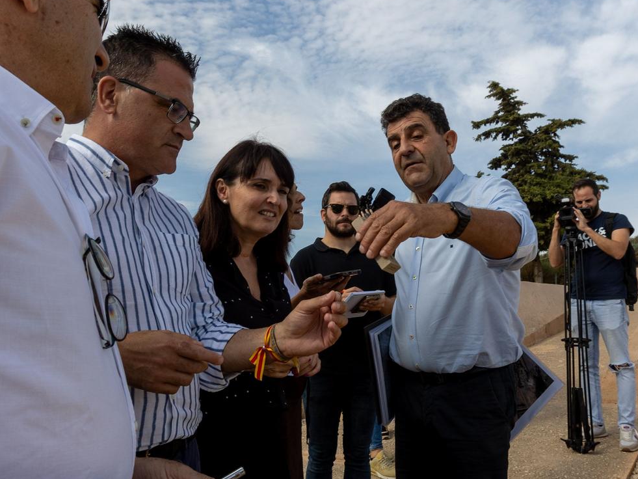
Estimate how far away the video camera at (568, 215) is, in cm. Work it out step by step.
Endpoints: (556, 213), (593, 213)
True span ≈ 30.6 cm
Span in the image = 593 − 556 = 37 px
Focal length ≈ 620 px
Depth = focal length × true span / span in the image = 620 × 30.6 / 37 = 512.8 cm
